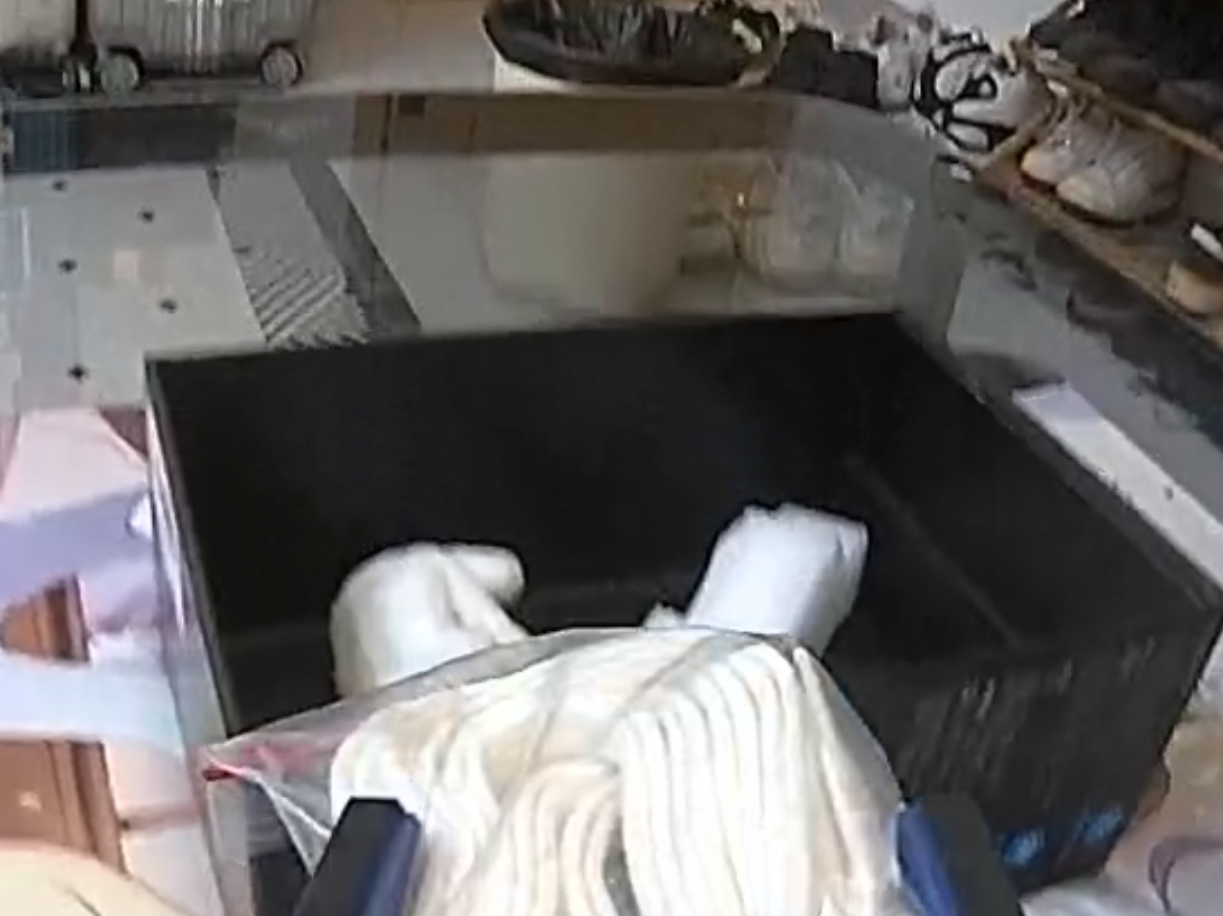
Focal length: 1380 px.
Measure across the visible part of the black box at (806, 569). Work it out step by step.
Actual span ≈ 20.4 cm
Endpoints: (155, 441), (1210, 649)
Span in pixels = √((1210 − 155)² + (649 − 441)²) = 1075 px
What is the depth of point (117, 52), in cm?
192.0
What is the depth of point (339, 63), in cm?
220.5
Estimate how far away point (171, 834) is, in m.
0.24
